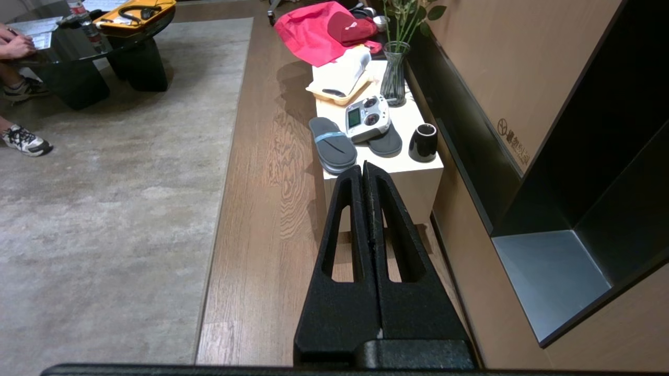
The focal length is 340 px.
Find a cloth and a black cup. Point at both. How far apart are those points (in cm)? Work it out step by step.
Cloth: at (300, 26), depth ≈ 162.3 cm
Black cup: at (424, 139), depth ≈ 105.2 cm
Gap across the image ≈ 75.5 cm
Depth gap = 162.3 - 105.2 = 57.1 cm
Straight-line distance = √(gap across the image² + depth gap²) = √(75.5² + 57.1²) = 94.7 cm
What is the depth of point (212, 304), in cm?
119.2
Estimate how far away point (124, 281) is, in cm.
126.5
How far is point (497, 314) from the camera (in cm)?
93.8
